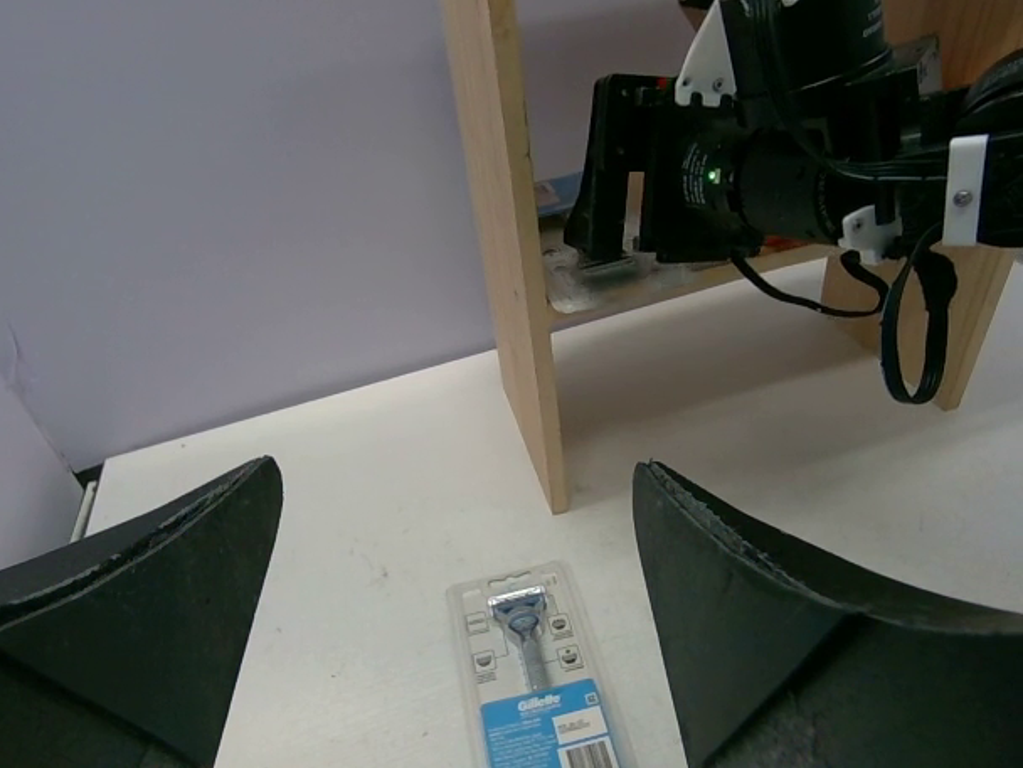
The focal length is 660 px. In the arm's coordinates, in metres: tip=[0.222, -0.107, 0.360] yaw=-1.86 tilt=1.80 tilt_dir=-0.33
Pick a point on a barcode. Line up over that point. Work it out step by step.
Barcode: pixel (588, 762)
Going straight down, the gripper lands: below the picture
Error right in the picture ≈ 0.023 m
Error up in the picture ≈ 0.079 m
Picture right, in the arm's axes = (cos(yaw), sin(yaw)) = (cos(-1.86), sin(-1.86)) = (-0.285, -0.958)
Picture up, in the arm's axes = (-sin(yaw), cos(yaw)) = (0.958, -0.285)
Move = error right × picture right + error up × picture up = 0.023 × (-0.285, -0.958) + 0.079 × (0.958, -0.285) = (0.069, -0.045) m
Target = tip + move = (0.222, -0.107) + (0.069, -0.045) = (0.291, -0.152) m
Length of the move = √(0.069² + (-0.045)²) = 0.082 m
Lined up to begin with (within 0.02 m)? 0.082 ≥ 0.02, so no
